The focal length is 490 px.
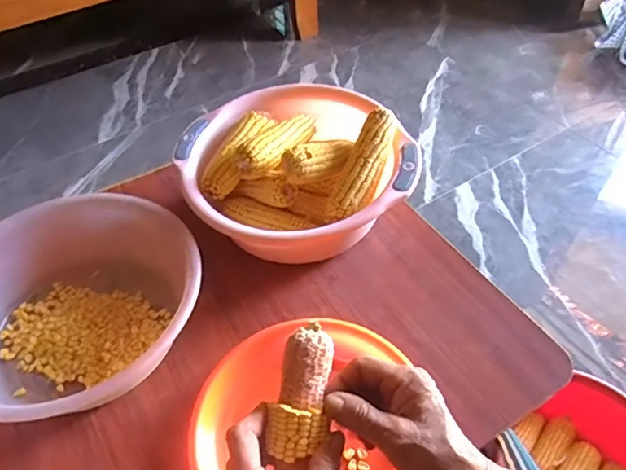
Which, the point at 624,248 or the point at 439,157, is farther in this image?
the point at 439,157

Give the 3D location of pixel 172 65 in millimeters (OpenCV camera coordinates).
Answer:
(-551, -664, 1949)

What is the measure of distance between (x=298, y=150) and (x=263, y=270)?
0.539ft

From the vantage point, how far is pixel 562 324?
1213mm

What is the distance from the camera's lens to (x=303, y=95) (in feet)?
2.440

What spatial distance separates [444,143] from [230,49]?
3.255ft

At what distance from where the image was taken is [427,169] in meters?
1.575

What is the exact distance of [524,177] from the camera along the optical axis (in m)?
1.623

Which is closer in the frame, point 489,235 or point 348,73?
point 489,235

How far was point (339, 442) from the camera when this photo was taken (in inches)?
13.77

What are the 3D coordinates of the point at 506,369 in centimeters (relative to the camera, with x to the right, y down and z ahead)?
(21.7, 15.0, 54.7)

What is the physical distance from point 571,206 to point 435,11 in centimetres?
144.1

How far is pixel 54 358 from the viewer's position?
55.5 centimetres

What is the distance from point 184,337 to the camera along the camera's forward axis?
591mm

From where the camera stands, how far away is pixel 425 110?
6.259 feet

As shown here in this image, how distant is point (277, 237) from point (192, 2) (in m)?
1.970

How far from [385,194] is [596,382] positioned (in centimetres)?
67.9

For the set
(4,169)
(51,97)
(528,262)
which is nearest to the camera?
(528,262)

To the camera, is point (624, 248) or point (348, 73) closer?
point (624, 248)

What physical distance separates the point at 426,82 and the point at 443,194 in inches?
31.39

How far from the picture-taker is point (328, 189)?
0.684m

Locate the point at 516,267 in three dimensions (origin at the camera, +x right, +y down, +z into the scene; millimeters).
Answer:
(543, 87, 1310)

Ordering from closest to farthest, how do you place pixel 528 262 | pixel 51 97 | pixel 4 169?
pixel 528 262 → pixel 4 169 → pixel 51 97
